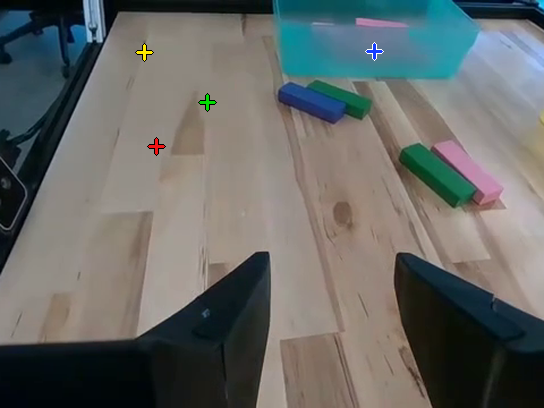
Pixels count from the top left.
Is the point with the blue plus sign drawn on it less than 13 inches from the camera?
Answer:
No.
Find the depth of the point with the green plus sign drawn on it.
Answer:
Roughly 16.6 inches.
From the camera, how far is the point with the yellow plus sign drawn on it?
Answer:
Roughly 19.6 inches.
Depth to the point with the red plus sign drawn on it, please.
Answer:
Roughly 14.4 inches.
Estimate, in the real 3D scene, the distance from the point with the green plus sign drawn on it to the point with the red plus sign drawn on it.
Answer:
Roughly 3.5 inches.
